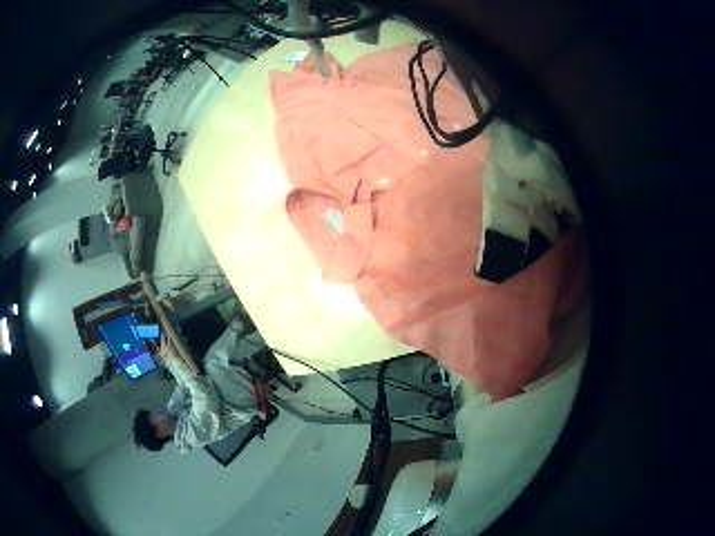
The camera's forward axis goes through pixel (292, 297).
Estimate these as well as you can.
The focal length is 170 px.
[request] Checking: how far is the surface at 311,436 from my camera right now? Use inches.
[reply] 57.8 in.
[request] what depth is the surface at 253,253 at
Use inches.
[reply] 14.5 in.
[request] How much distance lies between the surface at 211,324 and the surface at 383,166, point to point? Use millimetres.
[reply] 1994 mm.
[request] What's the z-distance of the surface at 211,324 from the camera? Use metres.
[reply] 1.789 m.
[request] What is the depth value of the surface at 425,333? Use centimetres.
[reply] 19.5 cm.
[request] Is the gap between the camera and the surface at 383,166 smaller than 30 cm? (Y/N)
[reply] Y.
